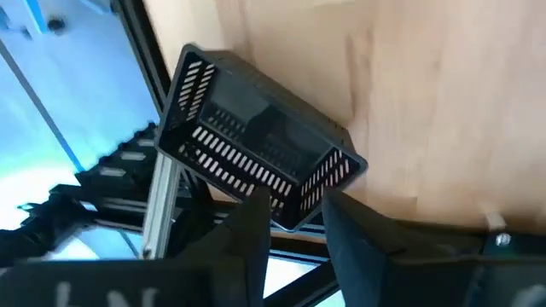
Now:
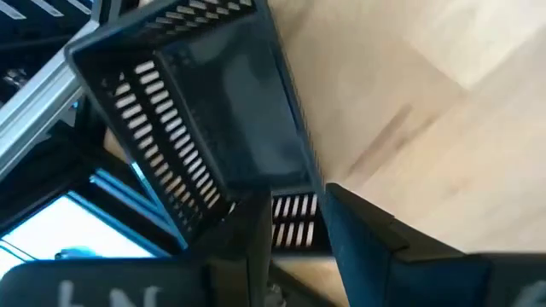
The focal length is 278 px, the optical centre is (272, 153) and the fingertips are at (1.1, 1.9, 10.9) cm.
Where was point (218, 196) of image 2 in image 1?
[290, 186]
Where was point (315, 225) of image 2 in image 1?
[348, 160]
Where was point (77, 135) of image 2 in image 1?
[196, 201]
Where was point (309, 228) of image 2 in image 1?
[345, 164]
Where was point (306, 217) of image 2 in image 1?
[339, 161]
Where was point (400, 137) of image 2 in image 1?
[363, 60]
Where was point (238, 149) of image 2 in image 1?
[285, 145]
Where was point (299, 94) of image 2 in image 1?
[282, 84]
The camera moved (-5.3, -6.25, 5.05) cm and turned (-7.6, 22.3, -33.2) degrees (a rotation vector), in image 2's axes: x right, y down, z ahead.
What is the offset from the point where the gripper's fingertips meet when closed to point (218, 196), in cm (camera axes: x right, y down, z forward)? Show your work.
In image 1: (290, 186)
Lens distortion: small
Corrected for the turn = (290, 186) rotated by (7.6, -22.3, 33.2) degrees = (173, 124)
Shift in y = 124 − 196 = -72 px
Pixels from centre = 124 − 153 = -29 px
Depth = (focal length × move down − pixels from centre × move ahead) / shift = (278 × (-6.25) − (-29) × 5.05) / (-72) = (-1737.5 − (-146.45)) / (-72) = -1591.05 / (-72) = 22.1 cm
Right of the camera = (x − centre x) × depth / focal length = (218 − 272) × 22.1 / 278 = -4.3 cm
Down from the camera = (y − centre y) × depth / focal length = (196 − 153) × 22.1 / 278 = 3.4 cm
Offset = (right, down, depth) − fingertips = (-4.3, 3.4, 22.1) − (1.1, 1.9, 10.9) = (-5.4, 1.5, 11.2) cm
If I closed now, would that point be between the fingertips? no
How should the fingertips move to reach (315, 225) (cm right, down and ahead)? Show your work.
In image 1: (348, 160)
Lens distortion: small
Corrected for the turn = (348, 160) rotated by (7.6, -22.3, 33.2) degrees = (238, 134)
Shift in y = 134 − 225 = -91 px
Pixels from centre = 134 − 153 = -19 px
Depth = (focal length × move down − pixels from centre × move ahead) / shift = (278 × (-6.25) − (-19) × 5.05) / (-91) = (-1737.5 − (-95.95)) / (-91) = -1641.55 / (-91) = 18.0 cm
Right of the camera = (x − centre x) × depth / focal length = (315 − 272) × 18.0 / 278 = 2.8 cm
Down from the camera = (y − centre y) × depth / focal length = (225 − 153) × 18.0 / 278 = 4.7 cm
Offset = (right, down, depth) − fingertips = (2.8, 4.7, 18.0) − (1.1, 1.9, 10.9) = (1.7, 2.8, 7.1) cm
If I closed now, would that point be between the fingertips? no
